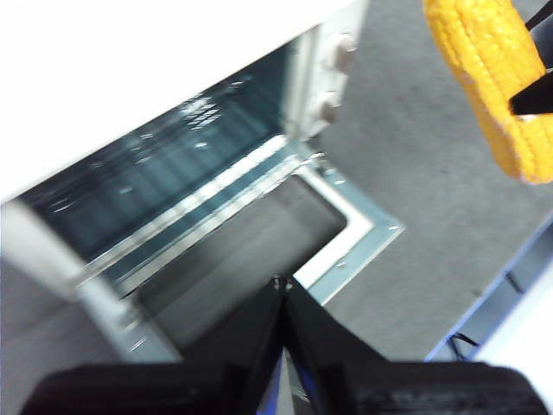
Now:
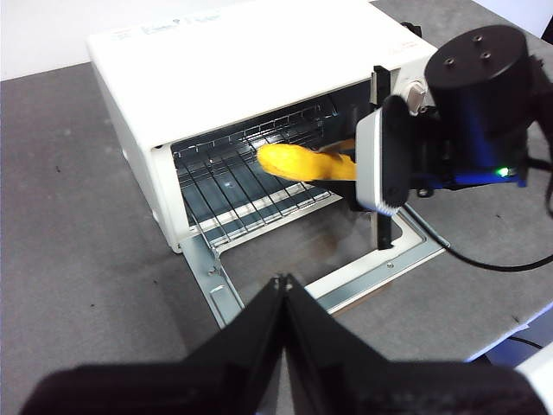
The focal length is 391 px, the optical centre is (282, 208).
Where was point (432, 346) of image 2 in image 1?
[396, 345]
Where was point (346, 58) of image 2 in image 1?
[248, 15]
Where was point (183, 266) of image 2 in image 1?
[88, 311]
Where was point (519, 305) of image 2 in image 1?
[478, 276]
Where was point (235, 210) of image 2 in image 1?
[140, 231]
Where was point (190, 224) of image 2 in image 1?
[85, 262]
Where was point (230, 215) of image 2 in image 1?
[135, 239]
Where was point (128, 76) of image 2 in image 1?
out of view
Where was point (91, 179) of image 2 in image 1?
out of view
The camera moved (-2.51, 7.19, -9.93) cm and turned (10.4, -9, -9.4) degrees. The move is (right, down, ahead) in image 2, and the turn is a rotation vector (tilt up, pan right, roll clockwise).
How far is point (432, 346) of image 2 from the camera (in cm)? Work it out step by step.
Match in image 1: (396, 345)
Lens distortion: small
Without the rotation = (396, 345) rotated by (-10.4, 9, 9.4) degrees = (446, 468)
Parallax in y = 468 - 346 = 122 px
Pixels from centre = 468 - 208 = 260 px
Depth = (focal length × move down - pixels from centre × move ahead) / parallax = (391 × 7.19 - 260 × (-9.93)) / 122 = (2811.29 - (-2581.8)) / 122 = 5393.09 / 122 = 44.2 cm
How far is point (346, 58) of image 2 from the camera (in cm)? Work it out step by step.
Match in image 1: (248, 15)
Lens distortion: small
Without the rotation = (248, 15) rotated by (-10.4, 9, 9.4) degrees = (334, 98)
Parallax in y = 98 - 58 = 40 px
Pixels from centre = 98 - 208 = -110 px
Depth = (focal length × move down - pixels from centre × move ahead) / parallax = (391 × 7.19 - (-110) × (-9.93)) / 40 = (2811.29 - 1092.3) / 40 = 1718.99 / 40 = 43.0 cm
